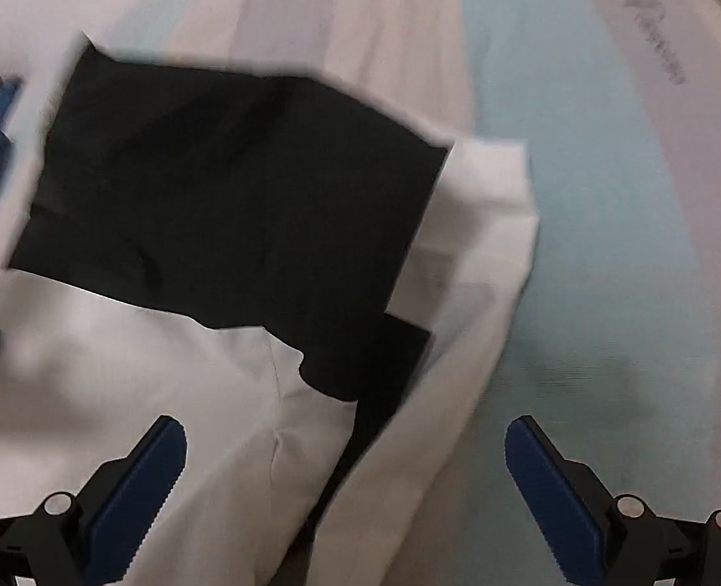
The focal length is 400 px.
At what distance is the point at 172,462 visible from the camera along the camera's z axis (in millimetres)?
95

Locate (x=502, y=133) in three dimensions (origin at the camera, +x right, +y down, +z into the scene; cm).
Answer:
(11.1, -12.5, 28.1)

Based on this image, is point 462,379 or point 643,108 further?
point 643,108

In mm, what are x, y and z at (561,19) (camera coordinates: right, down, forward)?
(223, -304, 323)

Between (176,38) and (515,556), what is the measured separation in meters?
0.770

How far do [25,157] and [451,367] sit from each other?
88.7cm

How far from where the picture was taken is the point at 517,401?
7.52 inches

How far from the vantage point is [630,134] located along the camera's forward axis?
25.0cm

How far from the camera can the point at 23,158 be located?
57.7cm

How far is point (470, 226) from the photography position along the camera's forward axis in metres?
0.238

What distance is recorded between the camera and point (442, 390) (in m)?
0.196

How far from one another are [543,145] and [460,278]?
0.135 meters

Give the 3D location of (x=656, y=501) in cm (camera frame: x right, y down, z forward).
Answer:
(15.6, 10.6, 14.4)

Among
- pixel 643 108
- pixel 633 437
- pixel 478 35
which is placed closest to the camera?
pixel 633 437

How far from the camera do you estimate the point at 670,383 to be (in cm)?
16.8

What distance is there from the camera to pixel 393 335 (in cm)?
21.9

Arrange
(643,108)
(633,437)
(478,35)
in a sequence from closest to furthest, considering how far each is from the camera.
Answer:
(633,437) < (643,108) < (478,35)

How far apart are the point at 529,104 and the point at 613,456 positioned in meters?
0.269

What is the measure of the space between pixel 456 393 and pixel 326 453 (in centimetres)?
7.4

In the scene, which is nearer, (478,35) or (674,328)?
(674,328)

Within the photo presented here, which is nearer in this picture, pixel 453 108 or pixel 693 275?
pixel 693 275

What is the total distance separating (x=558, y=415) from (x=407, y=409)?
80 mm

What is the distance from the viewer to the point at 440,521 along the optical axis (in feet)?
0.579
